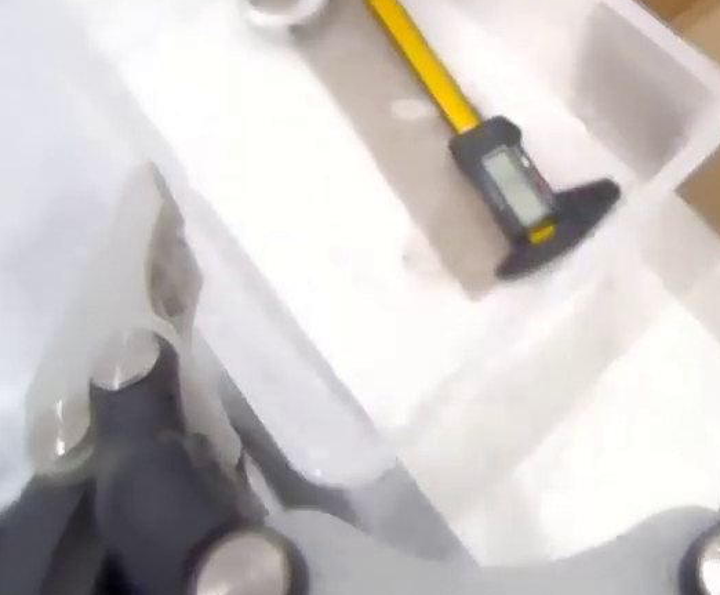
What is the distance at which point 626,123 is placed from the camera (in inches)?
11.69

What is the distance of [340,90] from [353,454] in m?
0.205

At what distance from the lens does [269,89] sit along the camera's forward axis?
1.188ft

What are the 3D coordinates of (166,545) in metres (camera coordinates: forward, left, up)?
(0.078, 0.019, -0.024)

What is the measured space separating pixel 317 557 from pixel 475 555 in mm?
241

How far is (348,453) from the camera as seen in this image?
22.1cm

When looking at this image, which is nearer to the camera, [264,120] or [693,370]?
[693,370]

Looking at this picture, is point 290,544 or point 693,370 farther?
point 693,370

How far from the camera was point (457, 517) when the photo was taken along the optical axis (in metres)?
0.300

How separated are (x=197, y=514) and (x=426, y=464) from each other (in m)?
0.237

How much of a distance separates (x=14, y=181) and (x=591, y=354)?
1.250m

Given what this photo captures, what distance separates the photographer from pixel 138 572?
7.9 cm

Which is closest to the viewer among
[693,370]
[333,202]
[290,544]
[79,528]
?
[290,544]

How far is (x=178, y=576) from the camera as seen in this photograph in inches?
2.97

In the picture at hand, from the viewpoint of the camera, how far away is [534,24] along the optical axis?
0.307m

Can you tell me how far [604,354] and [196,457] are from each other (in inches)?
9.85

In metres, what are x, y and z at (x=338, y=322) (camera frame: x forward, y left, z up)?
(0.326, 0.010, -0.011)

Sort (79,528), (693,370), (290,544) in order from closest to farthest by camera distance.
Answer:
(290,544) < (79,528) < (693,370)

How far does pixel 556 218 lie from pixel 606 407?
0.284 feet

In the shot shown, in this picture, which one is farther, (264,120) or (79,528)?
(264,120)

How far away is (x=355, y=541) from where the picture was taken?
0.237 feet

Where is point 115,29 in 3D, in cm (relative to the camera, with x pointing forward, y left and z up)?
(39.2, 14.2, 15.2)

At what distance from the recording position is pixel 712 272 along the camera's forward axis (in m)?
0.297
